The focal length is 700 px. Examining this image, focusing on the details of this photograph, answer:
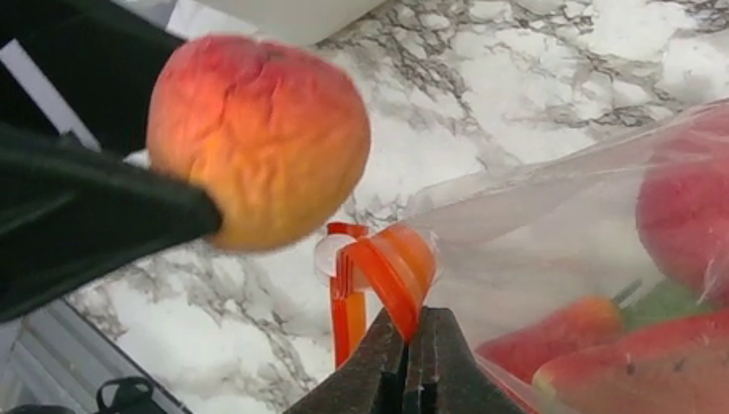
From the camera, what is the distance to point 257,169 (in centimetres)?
18.5

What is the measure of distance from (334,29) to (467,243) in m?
0.201

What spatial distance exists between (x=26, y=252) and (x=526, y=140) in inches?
11.16

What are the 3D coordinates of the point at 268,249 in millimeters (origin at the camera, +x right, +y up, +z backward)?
(-26, -12, -201)

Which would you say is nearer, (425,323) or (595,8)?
(425,323)

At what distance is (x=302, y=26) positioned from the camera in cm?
50.6

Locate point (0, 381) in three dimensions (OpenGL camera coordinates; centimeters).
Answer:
(-36.5, -17.7, -74.1)

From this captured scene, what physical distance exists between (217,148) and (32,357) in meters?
0.619

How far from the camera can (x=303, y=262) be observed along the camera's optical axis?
1.657 feet

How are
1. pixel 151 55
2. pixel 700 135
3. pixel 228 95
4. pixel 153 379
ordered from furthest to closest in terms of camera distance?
pixel 153 379 > pixel 700 135 > pixel 151 55 > pixel 228 95

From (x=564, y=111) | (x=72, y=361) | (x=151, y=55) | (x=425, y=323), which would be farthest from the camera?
(x=72, y=361)

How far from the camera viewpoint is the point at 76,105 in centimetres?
25.8

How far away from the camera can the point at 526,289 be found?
1.272 feet

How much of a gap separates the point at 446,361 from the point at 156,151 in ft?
0.388

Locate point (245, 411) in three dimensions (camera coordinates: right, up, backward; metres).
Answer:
(-0.084, -0.148, -0.511)

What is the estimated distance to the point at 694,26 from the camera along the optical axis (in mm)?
357

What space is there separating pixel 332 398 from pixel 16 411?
456 millimetres

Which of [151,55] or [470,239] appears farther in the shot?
[470,239]

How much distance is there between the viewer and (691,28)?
35.7 cm

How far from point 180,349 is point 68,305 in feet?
0.589

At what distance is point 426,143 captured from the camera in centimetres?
45.6

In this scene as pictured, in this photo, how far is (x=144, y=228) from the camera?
193 millimetres
